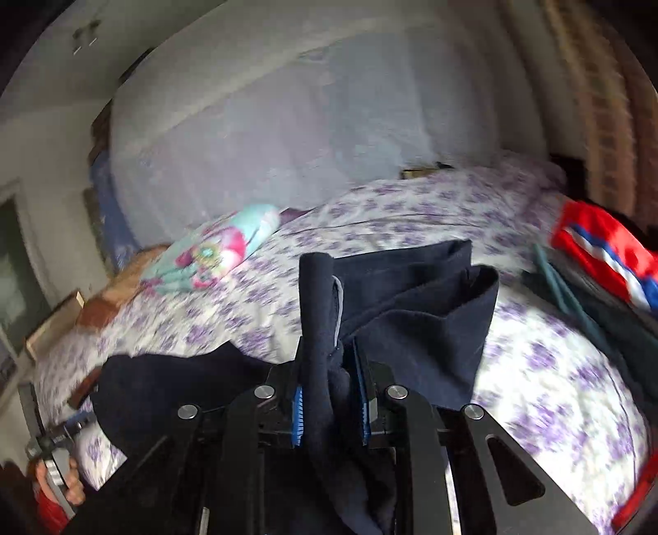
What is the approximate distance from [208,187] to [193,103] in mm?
383

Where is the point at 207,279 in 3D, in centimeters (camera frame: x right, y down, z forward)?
(-32.7, -0.5, 61.8)

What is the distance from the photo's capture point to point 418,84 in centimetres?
54.6

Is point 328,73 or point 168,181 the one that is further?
point 168,181

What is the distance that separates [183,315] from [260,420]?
1.866ft

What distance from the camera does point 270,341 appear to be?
0.385m

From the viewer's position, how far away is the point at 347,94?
2.059 ft

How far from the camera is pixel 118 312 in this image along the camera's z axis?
2.135ft

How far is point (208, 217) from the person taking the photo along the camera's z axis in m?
0.996

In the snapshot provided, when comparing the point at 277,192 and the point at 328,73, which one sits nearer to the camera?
the point at 328,73

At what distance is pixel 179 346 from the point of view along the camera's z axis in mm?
425

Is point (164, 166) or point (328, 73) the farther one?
point (164, 166)

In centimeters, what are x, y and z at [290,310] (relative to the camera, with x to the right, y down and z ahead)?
(-7.1, 5.2, 44.6)

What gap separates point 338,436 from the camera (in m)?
0.082

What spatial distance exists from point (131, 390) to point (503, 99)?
1.168 meters

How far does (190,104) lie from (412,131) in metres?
0.862

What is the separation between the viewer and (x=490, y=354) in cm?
23.8
